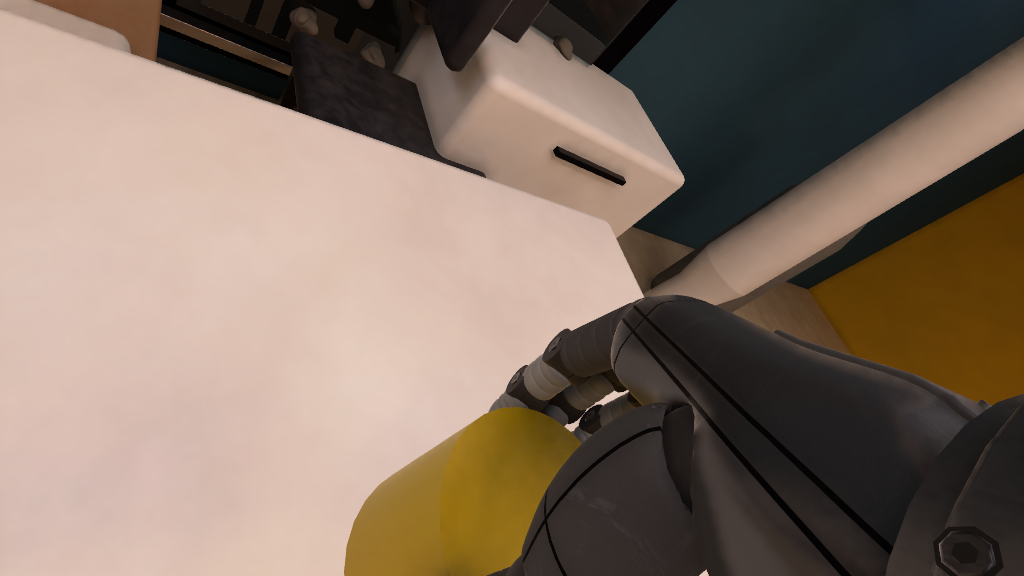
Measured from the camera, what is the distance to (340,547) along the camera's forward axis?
15.07 inches

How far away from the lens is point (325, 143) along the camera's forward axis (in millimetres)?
626

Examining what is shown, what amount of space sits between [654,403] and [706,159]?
2925 millimetres

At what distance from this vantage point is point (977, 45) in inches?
99.13

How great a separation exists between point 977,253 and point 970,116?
151.13 inches

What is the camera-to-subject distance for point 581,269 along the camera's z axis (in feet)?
2.865

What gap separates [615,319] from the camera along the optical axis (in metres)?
0.124

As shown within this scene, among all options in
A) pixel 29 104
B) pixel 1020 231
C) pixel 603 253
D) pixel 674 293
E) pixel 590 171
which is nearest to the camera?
pixel 29 104

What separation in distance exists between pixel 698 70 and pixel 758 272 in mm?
933

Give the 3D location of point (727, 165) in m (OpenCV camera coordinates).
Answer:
(1.260, -0.716, 2.812)

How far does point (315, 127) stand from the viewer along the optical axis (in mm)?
630

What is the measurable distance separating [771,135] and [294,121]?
108.98 inches

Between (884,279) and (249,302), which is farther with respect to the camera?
(884,279)

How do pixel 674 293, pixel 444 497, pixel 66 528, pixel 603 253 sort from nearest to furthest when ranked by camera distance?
1. pixel 444 497
2. pixel 66 528
3. pixel 603 253
4. pixel 674 293

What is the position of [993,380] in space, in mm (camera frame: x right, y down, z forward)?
(4231, 813, 4227)

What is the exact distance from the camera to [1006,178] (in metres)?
4.232

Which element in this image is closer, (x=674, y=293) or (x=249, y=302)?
(x=249, y=302)

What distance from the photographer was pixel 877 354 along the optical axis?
4.855 meters

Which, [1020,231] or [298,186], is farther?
[1020,231]

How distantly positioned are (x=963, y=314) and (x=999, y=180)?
1211mm

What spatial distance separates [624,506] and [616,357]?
0.126 feet

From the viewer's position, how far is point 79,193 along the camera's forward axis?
1.322 feet

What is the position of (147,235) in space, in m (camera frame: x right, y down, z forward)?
(-0.318, -0.046, 0.419)
